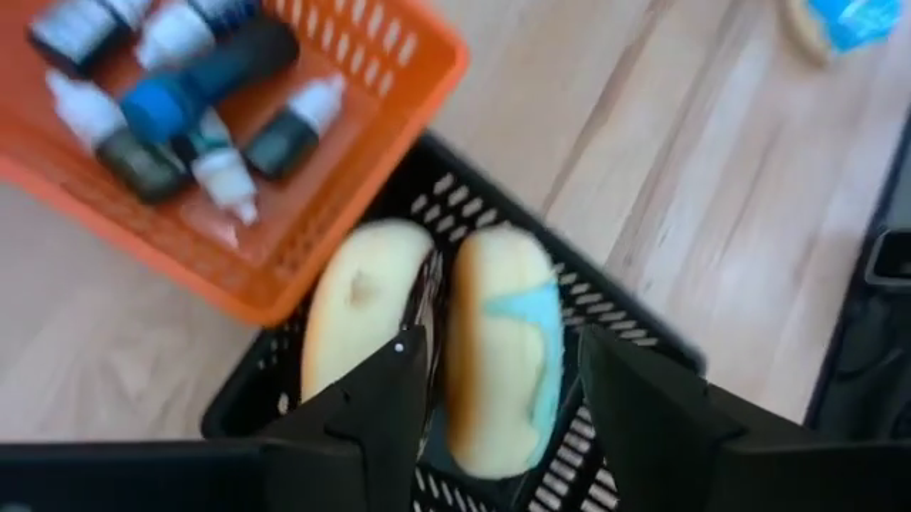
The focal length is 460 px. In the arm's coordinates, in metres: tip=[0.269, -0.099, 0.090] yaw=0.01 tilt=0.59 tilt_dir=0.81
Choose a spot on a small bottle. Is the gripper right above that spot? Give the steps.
Small bottle: at (282, 144)
Where the gripper would land: (466, 333)
Offset right in the picture ~ -0.045 m
Offset up in the picture ~ 0.065 m
Picture right, in the arm's axes = (cos(yaw), sin(yaw)) = (cos(0.01), sin(0.01)) = (1.000, 0.010)
Picture up, in the arm's axes = (-sin(yaw), cos(yaw)) = (-0.010, 1.000)
Move = offset right * picture right + offset up * picture up = -0.045 * (1.000, 0.010) + 0.065 * (-0.010, 1.000) = (-0.046, 0.065) m
Target = tip + move = (0.269, -0.099) + (-0.046, 0.065) = (0.223, -0.034) m
Distance to move = sqrt((-0.046)**2 + 0.065**2) = 0.080 m
Lined up (within 0.02 m)? 0.080 >= 0.02, so no
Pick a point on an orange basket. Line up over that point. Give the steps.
Orange basket: at (380, 41)
Where the gripper would land: (466, 333)
Offset right in the picture ~ -0.013 m
Offset up in the picture ~ 0.103 m
Picture right, in the arm's axes = (cos(yaw), sin(yaw)) = (cos(0.01), sin(0.01)) = (1.000, 0.010)
Picture up, in the arm's axes = (-sin(yaw), cos(yaw)) = (-0.010, 1.000)
Move = offset right * picture right + offset up * picture up = -0.013 * (1.000, 0.010) + 0.103 * (-0.010, 1.000) = (-0.014, 0.103) m
Target = tip + move = (0.269, -0.099) + (-0.014, 0.103) = (0.255, 0.004) m
Distance to move = sqrt((-0.014)**2 + 0.103**2) = 0.104 m
Lined up before moving (within 0.02 m)? 0.104 >= 0.02, so no
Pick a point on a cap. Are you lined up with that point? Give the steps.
Cap: at (178, 36)
Where the gripper would land: (466, 333)
Offset right in the picture ~ -0.080 m
Offset up in the picture ~ 0.099 m
Picture right, in the arm's axes = (cos(yaw), sin(yaw)) = (cos(0.01), sin(0.01)) = (1.000, 0.010)
Picture up, in the arm's axes = (-sin(yaw), cos(yaw)) = (-0.010, 1.000)
Move = offset right * picture right + offset up * picture up = -0.080 * (1.000, 0.010) + 0.099 * (-0.010, 1.000) = (-0.081, 0.098) m
Target = tip + move = (0.269, -0.099) + (-0.081, 0.098) = (0.188, -0.001) m
Distance to move = sqrt((-0.081)**2 + 0.098**2) = 0.127 m
Lined up (within 0.02 m)? 0.127 >= 0.02, so no
